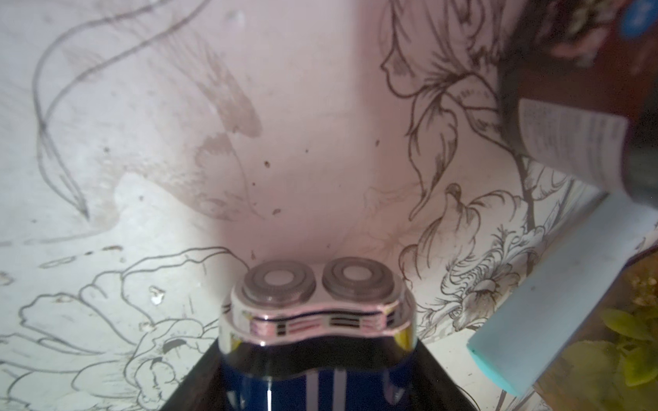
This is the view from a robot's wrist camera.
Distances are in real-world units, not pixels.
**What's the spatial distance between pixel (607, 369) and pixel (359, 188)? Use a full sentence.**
The straight-line distance between pixel (607, 369) and pixel (359, 188) is 18.9 cm.

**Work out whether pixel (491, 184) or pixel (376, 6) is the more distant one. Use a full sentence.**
Of pixel (491, 184) and pixel (376, 6), the one farther from the camera is pixel (491, 184).

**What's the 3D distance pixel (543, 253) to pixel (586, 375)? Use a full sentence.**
From pixel (543, 253) to pixel (586, 375) it is 9.2 cm.

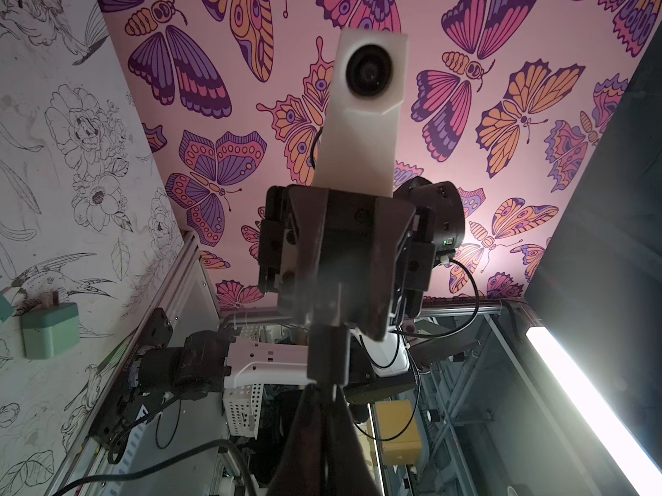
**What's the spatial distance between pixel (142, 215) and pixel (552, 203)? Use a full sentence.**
The straight-line distance between pixel (142, 215) and pixel (552, 203) is 89.2 cm.

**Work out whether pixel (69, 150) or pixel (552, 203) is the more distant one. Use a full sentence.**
Of pixel (69, 150) and pixel (552, 203), the one farther from the camera is pixel (552, 203).

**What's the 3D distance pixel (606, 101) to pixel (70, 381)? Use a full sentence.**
From pixel (606, 101) to pixel (70, 381) it is 98.0 cm.

